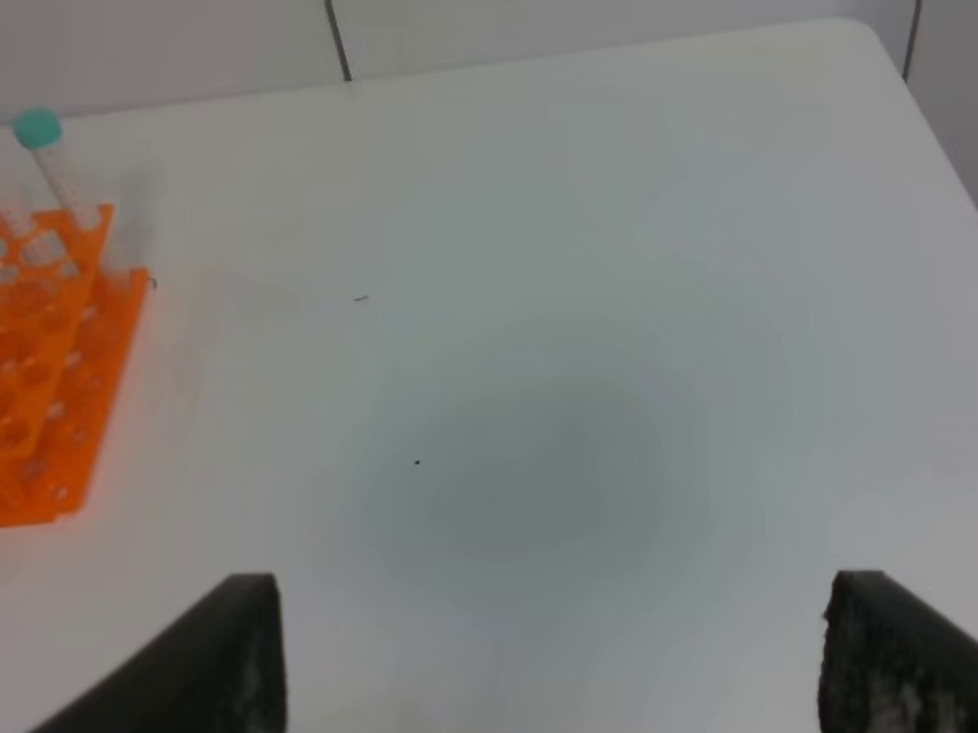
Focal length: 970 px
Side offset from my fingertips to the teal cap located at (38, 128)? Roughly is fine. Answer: 229 mm to the left
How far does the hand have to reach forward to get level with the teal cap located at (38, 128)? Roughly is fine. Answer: 382 mm
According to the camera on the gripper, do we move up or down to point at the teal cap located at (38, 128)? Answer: Up
